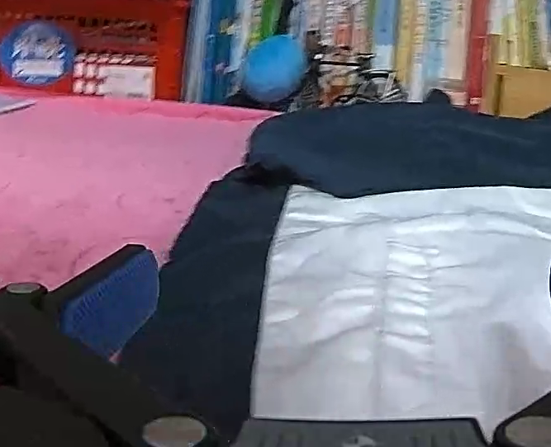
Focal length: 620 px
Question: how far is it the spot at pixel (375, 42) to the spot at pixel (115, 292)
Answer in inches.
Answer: Approx. 26 in

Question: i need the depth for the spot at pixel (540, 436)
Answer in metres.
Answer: Approx. 0.06 m

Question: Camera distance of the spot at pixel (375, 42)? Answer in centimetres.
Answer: Approx. 72 cm

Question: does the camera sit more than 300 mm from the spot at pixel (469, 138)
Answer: Yes

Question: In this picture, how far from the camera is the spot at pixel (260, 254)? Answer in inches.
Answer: Approx. 10 in

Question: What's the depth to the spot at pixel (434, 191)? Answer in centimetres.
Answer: Approx. 36 cm

